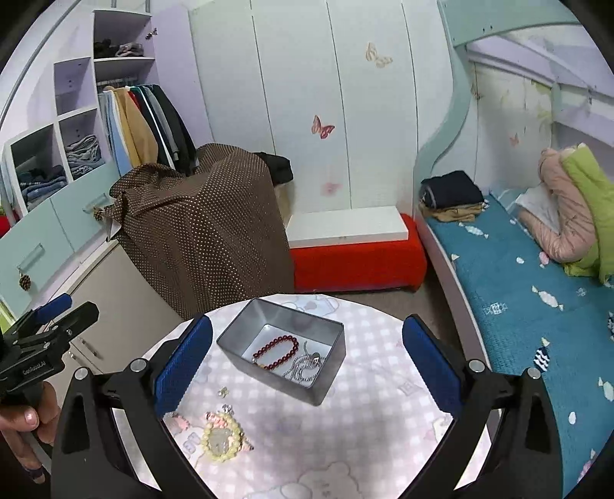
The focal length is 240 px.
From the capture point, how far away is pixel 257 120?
3.741ft

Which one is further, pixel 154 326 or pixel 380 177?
pixel 380 177

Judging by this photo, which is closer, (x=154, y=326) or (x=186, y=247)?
(x=186, y=247)

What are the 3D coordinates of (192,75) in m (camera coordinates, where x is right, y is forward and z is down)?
(-0.636, 0.935, -0.971)

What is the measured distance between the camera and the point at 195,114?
1068mm

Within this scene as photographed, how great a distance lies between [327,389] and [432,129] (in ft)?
4.310

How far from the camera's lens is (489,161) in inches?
41.13

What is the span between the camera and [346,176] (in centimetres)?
128.0

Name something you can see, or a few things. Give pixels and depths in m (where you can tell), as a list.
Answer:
- red bead bracelet (277, 351)
- pale bead bracelet (221, 438)
- silver chain (305, 367)
- tabletop (368, 430): 0.212 m

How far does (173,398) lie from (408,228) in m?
1.288

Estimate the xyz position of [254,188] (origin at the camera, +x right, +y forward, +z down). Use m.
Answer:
(-0.199, 0.862, -0.232)

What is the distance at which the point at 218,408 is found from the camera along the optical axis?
0.847 ft

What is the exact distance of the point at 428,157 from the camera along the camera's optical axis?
1112 millimetres

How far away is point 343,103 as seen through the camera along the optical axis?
1.046 m

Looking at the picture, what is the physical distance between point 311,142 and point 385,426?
1264mm

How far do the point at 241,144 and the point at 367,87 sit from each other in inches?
29.85

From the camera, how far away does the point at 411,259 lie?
1121 mm

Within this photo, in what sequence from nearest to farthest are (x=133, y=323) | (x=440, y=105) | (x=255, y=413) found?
1. (x=255, y=413)
2. (x=133, y=323)
3. (x=440, y=105)
